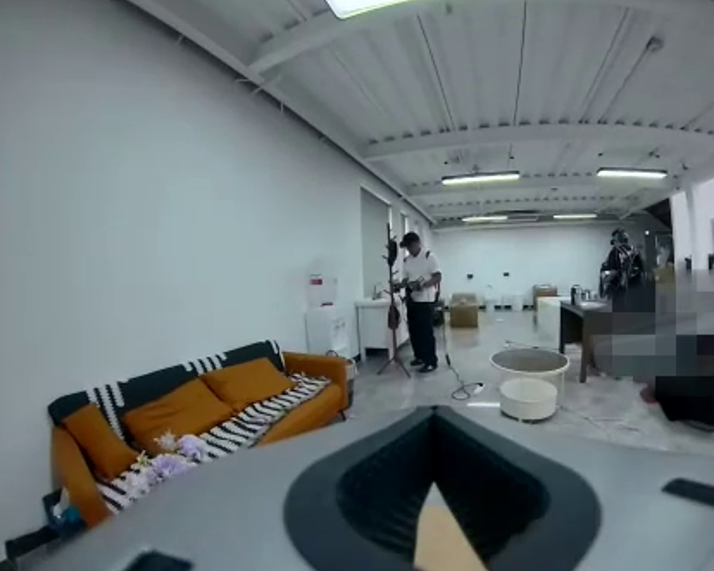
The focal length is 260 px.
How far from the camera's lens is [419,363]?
2998mm

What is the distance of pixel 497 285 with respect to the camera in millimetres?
5128

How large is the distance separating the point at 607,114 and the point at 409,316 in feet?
10.705

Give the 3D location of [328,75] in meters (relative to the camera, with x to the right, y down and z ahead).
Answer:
(-0.339, -1.790, 1.942)

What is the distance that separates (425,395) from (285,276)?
5.360ft

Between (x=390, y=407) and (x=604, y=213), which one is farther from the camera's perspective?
(x=604, y=213)

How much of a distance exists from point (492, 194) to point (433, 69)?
337.9cm

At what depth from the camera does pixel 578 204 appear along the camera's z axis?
13.388ft

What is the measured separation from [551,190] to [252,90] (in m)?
5.166

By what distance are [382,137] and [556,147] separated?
2.371 m

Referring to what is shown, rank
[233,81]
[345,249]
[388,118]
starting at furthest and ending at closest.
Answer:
[345,249], [388,118], [233,81]

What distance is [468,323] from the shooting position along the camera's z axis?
4.824 meters

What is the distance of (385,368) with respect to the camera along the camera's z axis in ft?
9.677

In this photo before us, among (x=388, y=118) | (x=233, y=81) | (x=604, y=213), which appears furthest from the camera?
(x=604, y=213)

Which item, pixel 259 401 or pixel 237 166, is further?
pixel 237 166

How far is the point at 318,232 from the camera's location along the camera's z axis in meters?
2.762

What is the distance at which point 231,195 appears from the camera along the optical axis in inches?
73.61

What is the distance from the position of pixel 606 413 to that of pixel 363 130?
371.3 cm

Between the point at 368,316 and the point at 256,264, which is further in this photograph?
the point at 368,316

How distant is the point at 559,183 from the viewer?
3448mm

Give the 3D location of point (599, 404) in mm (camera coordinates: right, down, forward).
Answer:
(1847, 989, 1383)

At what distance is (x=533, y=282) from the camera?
476.0 cm

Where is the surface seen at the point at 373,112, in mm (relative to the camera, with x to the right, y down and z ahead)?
(93, -1831, 2507)
